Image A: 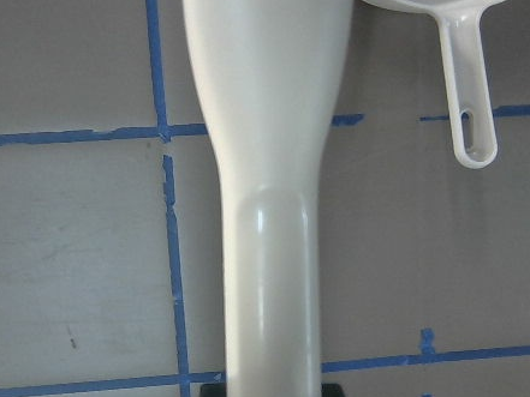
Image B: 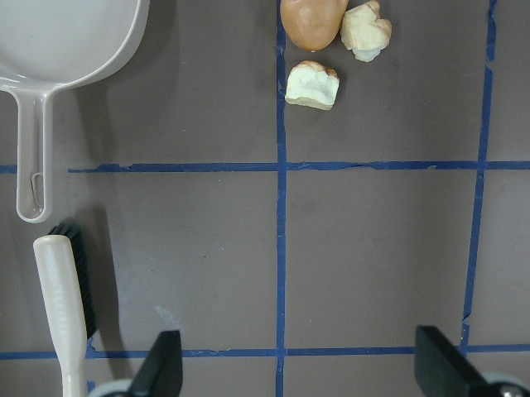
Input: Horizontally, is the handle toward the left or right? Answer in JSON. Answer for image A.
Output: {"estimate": "right"}
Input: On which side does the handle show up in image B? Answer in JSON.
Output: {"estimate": "left"}
